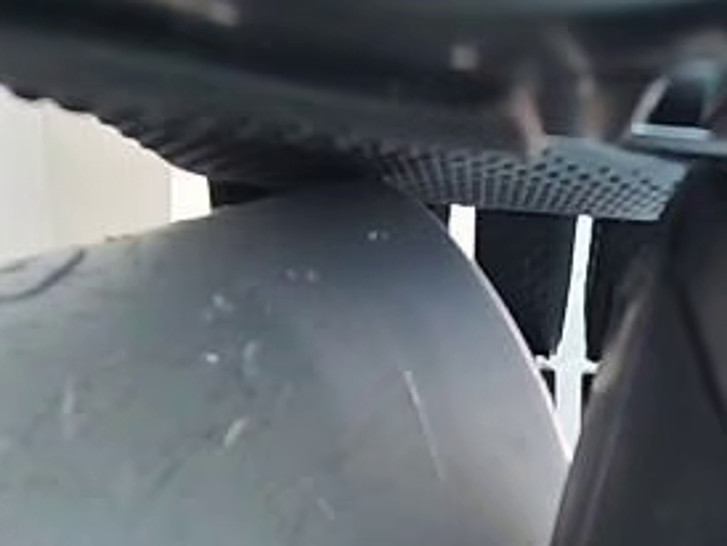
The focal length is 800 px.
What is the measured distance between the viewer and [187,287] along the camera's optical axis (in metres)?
0.086

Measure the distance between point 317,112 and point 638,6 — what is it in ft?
0.080

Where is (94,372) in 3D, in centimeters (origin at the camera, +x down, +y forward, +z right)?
(1.0, 8.2, -2.5)

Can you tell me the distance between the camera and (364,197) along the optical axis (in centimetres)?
9.1

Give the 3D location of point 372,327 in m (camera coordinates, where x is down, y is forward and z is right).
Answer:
(0.006, 0.084, 0.001)

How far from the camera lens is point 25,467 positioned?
79 mm

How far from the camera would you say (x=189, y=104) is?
6.6cm

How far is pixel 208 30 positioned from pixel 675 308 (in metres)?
0.036

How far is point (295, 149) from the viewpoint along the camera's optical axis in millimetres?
83

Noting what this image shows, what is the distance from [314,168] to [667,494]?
52mm

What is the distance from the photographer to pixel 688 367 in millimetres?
54

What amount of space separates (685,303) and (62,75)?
4.6 centimetres

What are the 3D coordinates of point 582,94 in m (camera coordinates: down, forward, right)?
(-0.013, 0.058, 0.016)

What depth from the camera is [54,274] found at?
3.50 inches

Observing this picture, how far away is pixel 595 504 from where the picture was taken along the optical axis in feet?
0.205

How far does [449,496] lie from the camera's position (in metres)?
0.079
